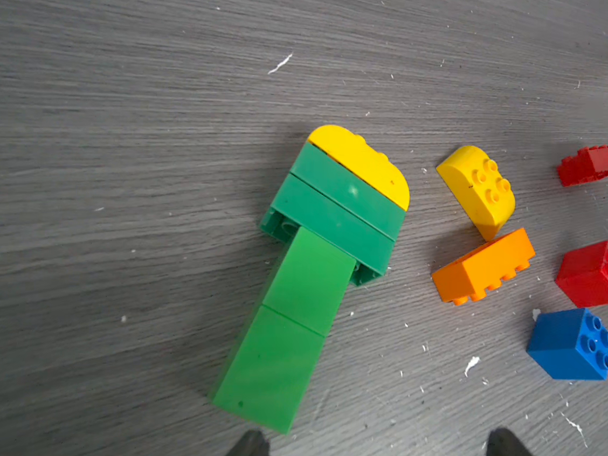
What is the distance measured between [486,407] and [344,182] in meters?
0.158

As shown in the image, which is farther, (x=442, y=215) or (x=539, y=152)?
(x=539, y=152)

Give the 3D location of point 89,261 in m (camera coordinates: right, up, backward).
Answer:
(-0.087, -0.014, -0.171)

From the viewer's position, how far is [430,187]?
0.797 ft

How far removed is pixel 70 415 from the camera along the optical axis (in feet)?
0.498

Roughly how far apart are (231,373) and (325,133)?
114 millimetres

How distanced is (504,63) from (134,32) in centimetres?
29.7

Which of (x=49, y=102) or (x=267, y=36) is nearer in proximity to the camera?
(x=49, y=102)

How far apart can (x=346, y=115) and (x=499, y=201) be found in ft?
0.391

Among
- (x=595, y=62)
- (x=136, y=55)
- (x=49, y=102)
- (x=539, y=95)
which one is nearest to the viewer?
(x=49, y=102)

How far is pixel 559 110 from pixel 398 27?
19.0 cm

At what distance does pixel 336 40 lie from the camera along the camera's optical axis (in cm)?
25.6

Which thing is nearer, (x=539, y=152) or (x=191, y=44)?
(x=191, y=44)

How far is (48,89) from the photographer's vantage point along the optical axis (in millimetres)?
189

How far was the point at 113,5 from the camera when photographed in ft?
0.696

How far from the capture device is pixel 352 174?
18.5 cm

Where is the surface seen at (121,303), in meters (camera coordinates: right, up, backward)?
(-0.075, -0.030, -0.169)

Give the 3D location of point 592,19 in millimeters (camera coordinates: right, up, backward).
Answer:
(371, 253, -418)

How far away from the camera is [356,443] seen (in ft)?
0.576

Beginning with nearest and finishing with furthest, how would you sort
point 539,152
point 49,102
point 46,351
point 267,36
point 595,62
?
1. point 46,351
2. point 49,102
3. point 267,36
4. point 539,152
5. point 595,62

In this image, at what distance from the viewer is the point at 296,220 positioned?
0.549 feet

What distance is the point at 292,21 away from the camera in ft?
0.815

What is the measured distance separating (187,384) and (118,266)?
0.184ft
